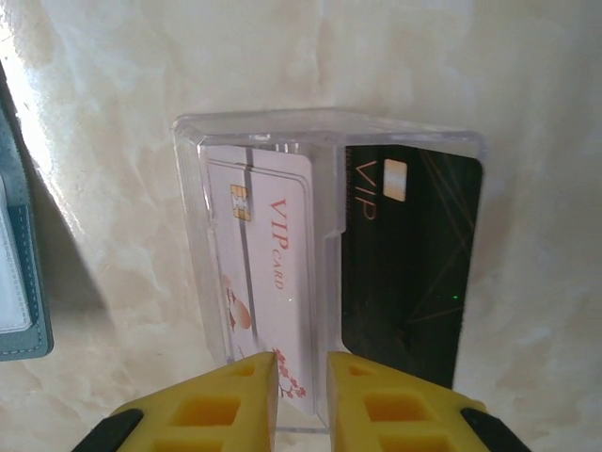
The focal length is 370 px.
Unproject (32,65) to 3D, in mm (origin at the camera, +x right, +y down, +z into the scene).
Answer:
(-90, -55, 123)

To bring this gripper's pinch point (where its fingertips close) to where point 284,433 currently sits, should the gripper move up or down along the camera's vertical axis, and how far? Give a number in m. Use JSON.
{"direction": "down", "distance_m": 0.074}

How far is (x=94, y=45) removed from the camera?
122mm

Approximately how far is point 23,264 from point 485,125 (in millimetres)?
183

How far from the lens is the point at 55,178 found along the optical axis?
0.451ft

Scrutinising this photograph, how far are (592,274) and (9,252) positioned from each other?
24.7 centimetres

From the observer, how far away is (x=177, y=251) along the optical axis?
15.3 centimetres

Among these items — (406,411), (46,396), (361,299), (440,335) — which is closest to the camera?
(406,411)

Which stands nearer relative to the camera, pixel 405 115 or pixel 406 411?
pixel 406 411

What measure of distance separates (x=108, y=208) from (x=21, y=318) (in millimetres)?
50

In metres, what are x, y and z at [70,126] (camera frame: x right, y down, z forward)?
(-0.083, -0.037, 0.131)

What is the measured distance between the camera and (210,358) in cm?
17.5

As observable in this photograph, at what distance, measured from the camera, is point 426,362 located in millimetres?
109

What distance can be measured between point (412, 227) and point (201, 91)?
87mm

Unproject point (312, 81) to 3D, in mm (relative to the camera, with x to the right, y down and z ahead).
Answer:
(4, -53, 133)

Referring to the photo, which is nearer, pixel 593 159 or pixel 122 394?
pixel 593 159

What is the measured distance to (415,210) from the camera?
98 mm

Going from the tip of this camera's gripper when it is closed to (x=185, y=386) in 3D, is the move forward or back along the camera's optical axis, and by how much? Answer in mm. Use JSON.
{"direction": "back", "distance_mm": 21}

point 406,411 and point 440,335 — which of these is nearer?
point 406,411

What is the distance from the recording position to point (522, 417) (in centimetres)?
20.9

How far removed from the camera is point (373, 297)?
0.124 meters

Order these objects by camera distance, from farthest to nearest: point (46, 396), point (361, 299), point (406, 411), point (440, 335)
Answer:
point (46, 396) > point (361, 299) > point (440, 335) > point (406, 411)

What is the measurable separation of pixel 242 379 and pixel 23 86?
0.125m

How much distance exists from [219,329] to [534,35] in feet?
0.565

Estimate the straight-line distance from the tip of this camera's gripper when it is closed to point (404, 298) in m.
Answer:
0.038

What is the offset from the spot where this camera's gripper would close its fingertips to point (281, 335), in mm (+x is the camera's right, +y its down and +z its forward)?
(-7, 0, 30)

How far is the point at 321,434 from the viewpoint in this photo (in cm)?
20.0
